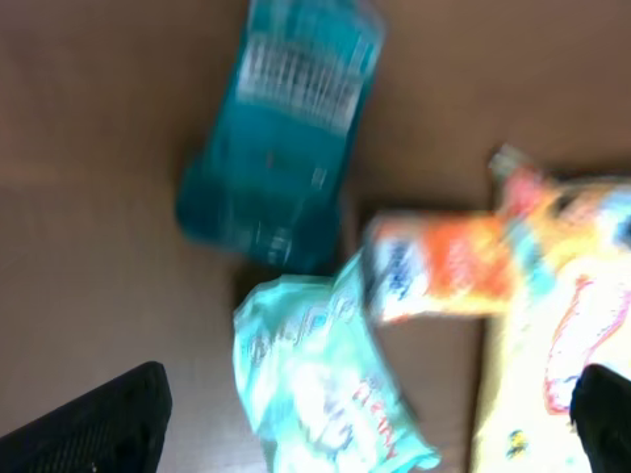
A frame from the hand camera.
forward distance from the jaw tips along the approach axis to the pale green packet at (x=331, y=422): 0.066m
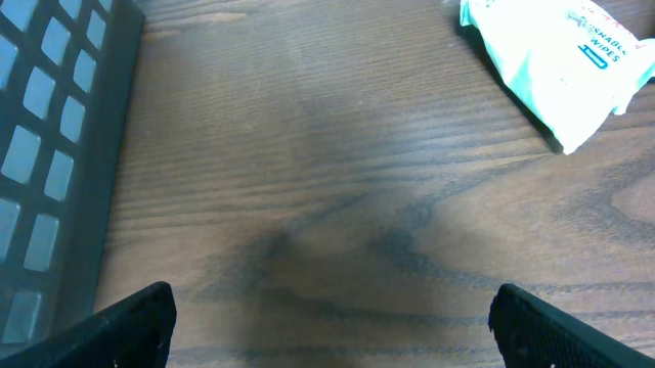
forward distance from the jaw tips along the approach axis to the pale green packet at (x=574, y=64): 0.123m
